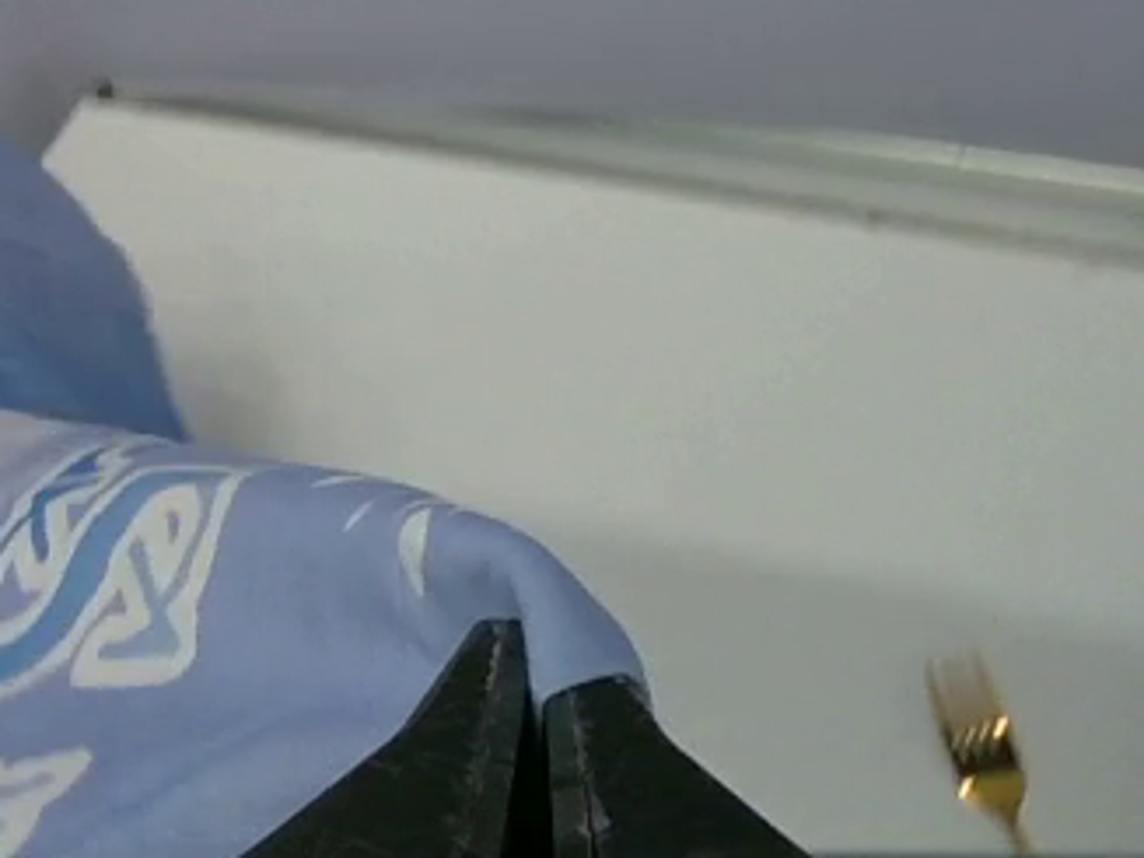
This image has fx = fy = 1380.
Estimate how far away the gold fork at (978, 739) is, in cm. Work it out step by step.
Actual size ≈ 6.7 cm
Edge pixels: (954, 655), (1004, 830)
Size in pixels = √((1004 - 954)² + (830 - 655)²) = 182 px
Depth = focal length · actual size / size in pixels = 1380 · 6.7 / 182 = 50.8 cm
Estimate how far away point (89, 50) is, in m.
0.880
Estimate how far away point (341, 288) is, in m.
0.714
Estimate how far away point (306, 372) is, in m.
0.691
